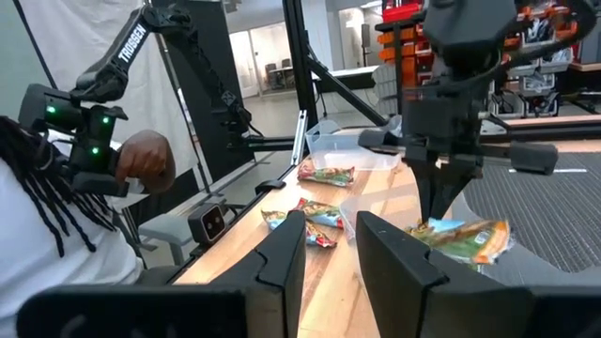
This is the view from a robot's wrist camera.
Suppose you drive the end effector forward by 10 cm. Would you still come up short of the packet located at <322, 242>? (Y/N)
Y.
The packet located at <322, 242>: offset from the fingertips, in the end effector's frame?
Right: 1.5 cm; down: 16.7 cm; forward: 23.5 cm.
